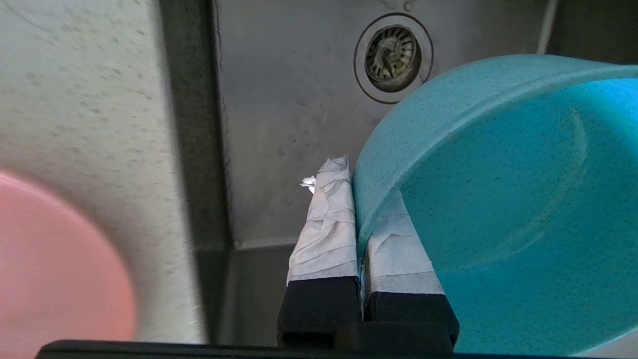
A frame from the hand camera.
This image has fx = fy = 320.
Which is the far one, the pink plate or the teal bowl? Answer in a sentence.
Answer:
Looking at the pink plate and the teal bowl, the one further back is the pink plate.
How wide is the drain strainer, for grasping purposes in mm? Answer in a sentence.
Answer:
A gripper closing on the drain strainer needs an opening of about 88 mm.
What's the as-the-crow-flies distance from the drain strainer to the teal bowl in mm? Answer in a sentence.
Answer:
distance from the drain strainer to the teal bowl is roughly 338 mm
